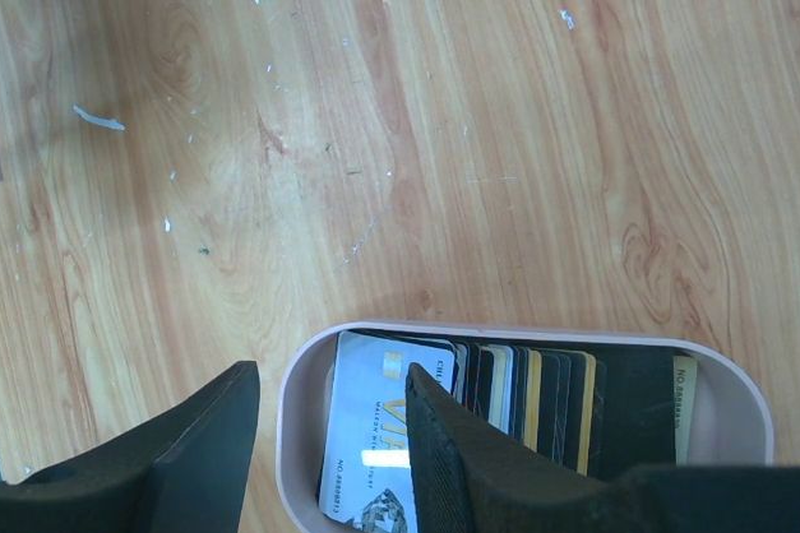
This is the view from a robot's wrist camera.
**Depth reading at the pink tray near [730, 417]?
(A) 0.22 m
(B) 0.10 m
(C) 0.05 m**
A

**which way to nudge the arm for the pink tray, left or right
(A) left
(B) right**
B

